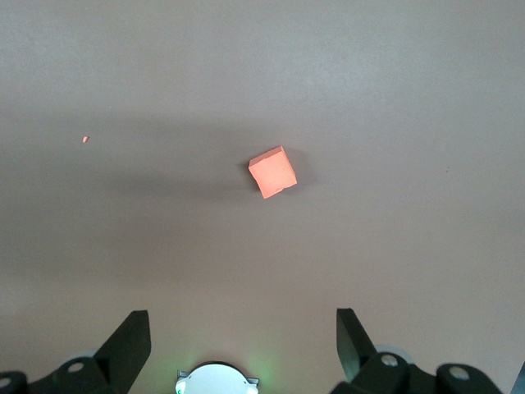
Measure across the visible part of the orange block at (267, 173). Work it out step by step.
Actual size ≈ 6.4 cm
Edges: (255, 180), (290, 163)
Size in the image = √((290 − 255)² + (180 − 163)²) = 39 px
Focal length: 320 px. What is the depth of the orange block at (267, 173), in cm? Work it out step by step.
Depth = focal length × actual size ÷ size in the image = 320 × 6.4 ÷ 39 = 52.5 cm
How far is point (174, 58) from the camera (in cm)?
52.1
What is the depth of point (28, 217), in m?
0.614
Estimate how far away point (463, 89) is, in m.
0.526
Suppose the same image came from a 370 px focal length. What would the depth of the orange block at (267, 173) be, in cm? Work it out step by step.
Depth = focal length × actual size ÷ size in the image = 370 × 6.4 ÷ 39 = 60.7 cm
